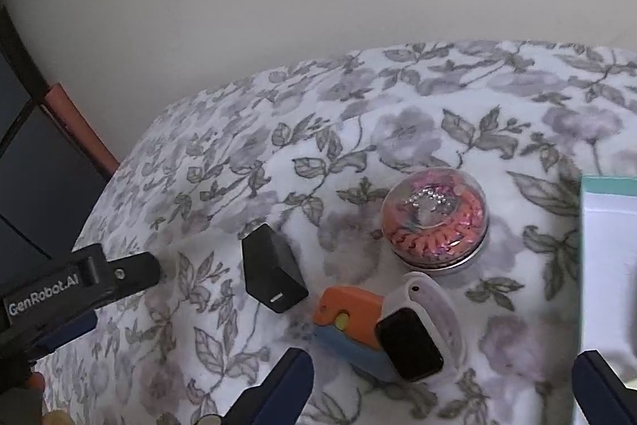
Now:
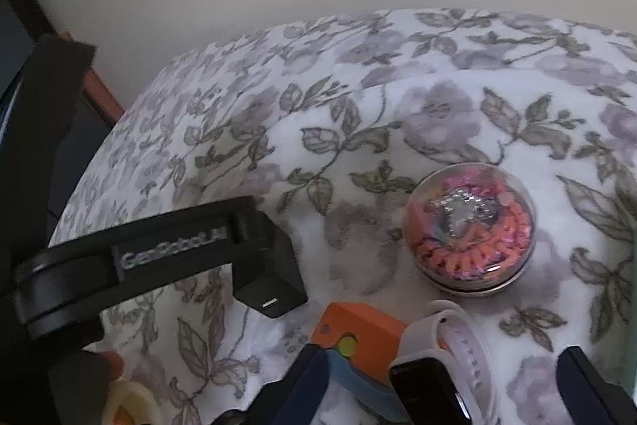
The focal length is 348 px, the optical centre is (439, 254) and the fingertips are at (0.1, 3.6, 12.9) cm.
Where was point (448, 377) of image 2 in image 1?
[420, 323]
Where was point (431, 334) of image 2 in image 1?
[404, 292]
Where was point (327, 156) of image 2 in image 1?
[317, 180]
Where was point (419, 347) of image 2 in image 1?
[396, 304]
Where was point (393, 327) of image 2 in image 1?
[376, 299]
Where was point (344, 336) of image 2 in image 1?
[339, 313]
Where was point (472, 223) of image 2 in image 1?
[435, 213]
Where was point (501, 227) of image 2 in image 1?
[459, 214]
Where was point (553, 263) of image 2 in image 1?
[508, 240]
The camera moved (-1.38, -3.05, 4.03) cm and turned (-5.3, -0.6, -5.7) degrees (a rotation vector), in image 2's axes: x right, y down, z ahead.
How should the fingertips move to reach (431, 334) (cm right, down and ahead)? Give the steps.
Match in image 1: (404, 292)
Lens distortion: small
Corrected for the turn = (404, 292) rotated by (5.3, 0.6, 5.7) degrees = (406, 256)
Parallax in y = 256 - 334 = -78 px
Pixels from centre = 256 - 254 = 2 px
Depth = (focal length * move down - pixels from centre * move ahead) / parallax = (348 * (-3.05) - 2 * 4.03) / (-78) = (-1061.4 - 8.06) / (-78) = -1069.46 / (-78) = 13.7 cm
Right of the camera = (x - centre x) * depth / focal length = (431 - 439) * 13.7 / 348 = -0.3 cm
Down from the camera = (y - centre y) * depth / focal length = (334 - 254) * 13.7 / 348 = 3.1 cm
Offset = (right, down, depth) - fingertips = (-0.3, 3.1, 13.7) - (0.1, 3.6, 12.9) = (-0.4, -0.5, 0.8) cm
Would closing now pinch that exact spot? maybe
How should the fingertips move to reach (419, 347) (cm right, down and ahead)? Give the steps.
Match in image 1: (396, 304)
Lens distortion: small
Corrected for the turn = (396, 304) rotated by (5.3, 0.6, 5.7) degrees = (397, 267)
Parallax in y = 267 - 347 = -80 px
Pixels from centre = 267 - 254 = 13 px
Depth = (focal length * move down - pixels from centre * move ahead) / parallax = (348 * (-3.05) - 13 * 4.03) / (-80) = (-1061.4 - 52.39) / (-80) = -1113.79 / (-80) = 13.9 cm
Right of the camera = (x - centre x) * depth / focal length = (419 - 439) * 13.9 / 348 = -0.8 cm
Down from the camera = (y - centre y) * depth / focal length = (347 - 254) * 13.9 / 348 = 3.7 cm
Offset = (right, down, depth) - fingertips = (-0.8, 3.7, 13.9) - (0.1, 3.6, 12.9) = (-0.9, 0.1, 1.0) cm
Would closing now pinch that exact spot? maybe
